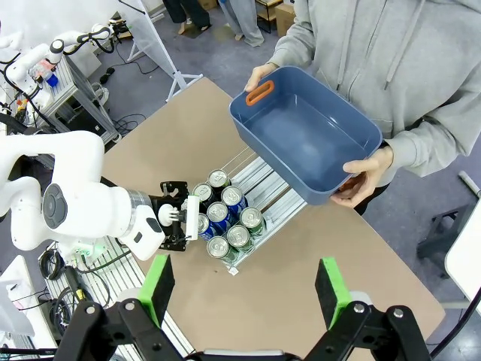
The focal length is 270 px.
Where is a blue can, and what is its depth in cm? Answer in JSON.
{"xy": [219, 214], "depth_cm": 64.2}
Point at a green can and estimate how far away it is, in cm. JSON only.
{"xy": [252, 221], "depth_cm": 62.3}
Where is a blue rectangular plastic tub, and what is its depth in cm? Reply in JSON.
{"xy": [294, 122], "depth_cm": 61.9}
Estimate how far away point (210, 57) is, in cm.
230.4
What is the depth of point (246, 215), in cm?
63.1
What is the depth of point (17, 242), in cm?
60.9
